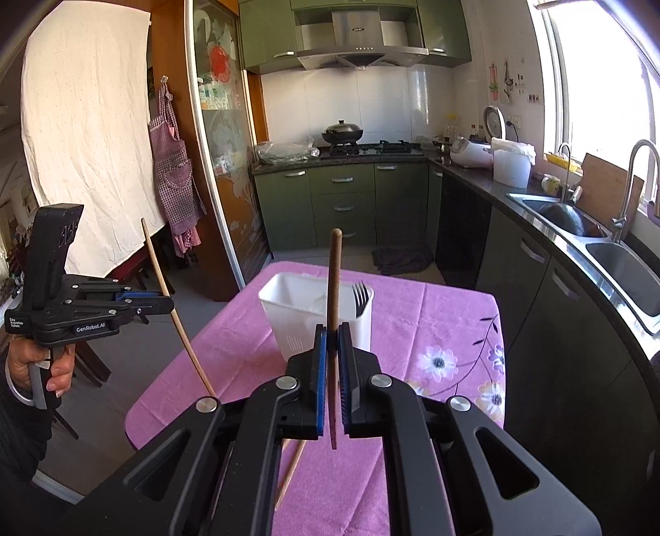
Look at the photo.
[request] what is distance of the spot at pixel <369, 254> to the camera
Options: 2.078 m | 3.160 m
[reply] 2.078 m
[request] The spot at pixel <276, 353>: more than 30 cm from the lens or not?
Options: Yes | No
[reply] Yes
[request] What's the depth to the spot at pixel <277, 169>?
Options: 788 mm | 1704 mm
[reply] 1704 mm
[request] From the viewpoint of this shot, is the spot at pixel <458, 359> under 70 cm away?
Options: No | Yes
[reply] Yes
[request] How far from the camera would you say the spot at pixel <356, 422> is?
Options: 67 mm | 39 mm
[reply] 67 mm
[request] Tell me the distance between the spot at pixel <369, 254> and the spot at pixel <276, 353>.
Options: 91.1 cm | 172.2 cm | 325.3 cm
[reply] 172.2 cm
